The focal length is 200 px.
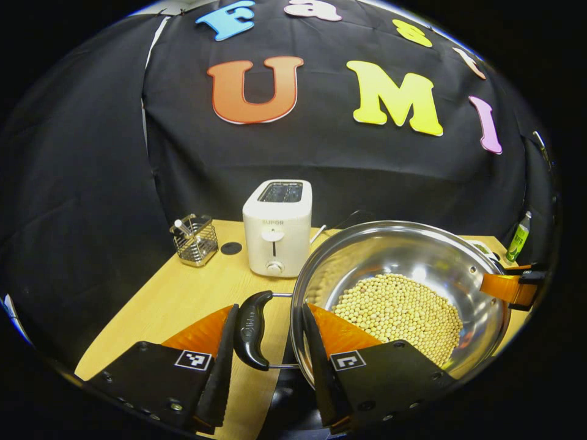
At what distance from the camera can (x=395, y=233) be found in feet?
0.795

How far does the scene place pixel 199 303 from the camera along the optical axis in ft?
0.904

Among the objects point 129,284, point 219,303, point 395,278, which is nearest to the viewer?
point 395,278

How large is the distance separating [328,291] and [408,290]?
4.56 inches

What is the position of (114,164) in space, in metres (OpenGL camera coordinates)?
(-0.540, 0.202, -0.384)

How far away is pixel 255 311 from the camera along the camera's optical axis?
12.5 centimetres

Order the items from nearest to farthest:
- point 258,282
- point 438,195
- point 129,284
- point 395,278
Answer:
point 395,278
point 258,282
point 129,284
point 438,195

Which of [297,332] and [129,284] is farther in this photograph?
[129,284]

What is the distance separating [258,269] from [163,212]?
19.14 inches

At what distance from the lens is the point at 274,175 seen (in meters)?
0.582

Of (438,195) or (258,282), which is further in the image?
(438,195)

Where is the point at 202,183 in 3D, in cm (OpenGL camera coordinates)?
(-30.1, 14.1, -58.7)

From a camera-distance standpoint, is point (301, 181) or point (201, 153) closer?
point (301, 181)

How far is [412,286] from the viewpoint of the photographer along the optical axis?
0.223 meters

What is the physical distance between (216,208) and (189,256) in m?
0.318

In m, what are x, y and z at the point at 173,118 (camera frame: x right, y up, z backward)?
(-0.384, 0.388, -0.472)

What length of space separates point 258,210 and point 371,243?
0.572 ft

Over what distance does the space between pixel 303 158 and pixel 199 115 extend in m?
0.372

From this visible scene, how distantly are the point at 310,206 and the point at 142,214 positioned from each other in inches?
21.96

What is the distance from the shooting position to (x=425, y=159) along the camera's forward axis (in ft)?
1.762

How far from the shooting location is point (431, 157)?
53.3 cm

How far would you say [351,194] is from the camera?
608mm

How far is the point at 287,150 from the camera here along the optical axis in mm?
552
